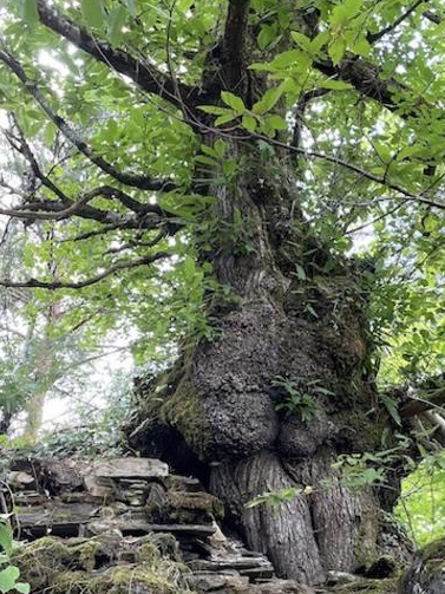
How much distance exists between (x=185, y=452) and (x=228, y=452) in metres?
0.39

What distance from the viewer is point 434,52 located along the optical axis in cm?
589

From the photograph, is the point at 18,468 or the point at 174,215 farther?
the point at 174,215

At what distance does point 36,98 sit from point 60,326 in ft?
8.60

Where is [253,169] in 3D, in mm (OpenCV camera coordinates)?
(224, -886, 5919)

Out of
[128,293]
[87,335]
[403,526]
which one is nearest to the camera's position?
[403,526]

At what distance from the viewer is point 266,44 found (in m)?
3.98

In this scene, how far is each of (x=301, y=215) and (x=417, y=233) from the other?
2.95ft

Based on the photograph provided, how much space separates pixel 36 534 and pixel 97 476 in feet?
1.94

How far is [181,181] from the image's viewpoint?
580 cm

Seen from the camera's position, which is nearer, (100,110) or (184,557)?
(184,557)

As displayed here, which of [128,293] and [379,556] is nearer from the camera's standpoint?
[379,556]

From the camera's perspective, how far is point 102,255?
650 centimetres

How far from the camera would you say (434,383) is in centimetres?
548

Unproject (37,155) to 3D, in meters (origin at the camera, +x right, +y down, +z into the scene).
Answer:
(-1.80, -1.36, 8.40)

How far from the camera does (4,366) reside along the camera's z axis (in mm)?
6464

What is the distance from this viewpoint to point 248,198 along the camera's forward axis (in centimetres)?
602

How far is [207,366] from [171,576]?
1732 millimetres

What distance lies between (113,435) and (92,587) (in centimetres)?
212

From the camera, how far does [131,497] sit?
4652 mm

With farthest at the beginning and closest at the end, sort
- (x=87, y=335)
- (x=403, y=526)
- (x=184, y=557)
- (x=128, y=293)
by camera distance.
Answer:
(x=87, y=335), (x=128, y=293), (x=403, y=526), (x=184, y=557)

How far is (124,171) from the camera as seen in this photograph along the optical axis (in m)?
6.26

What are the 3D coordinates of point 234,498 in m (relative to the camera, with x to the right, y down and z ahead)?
(0.07, 1.25, 4.91)
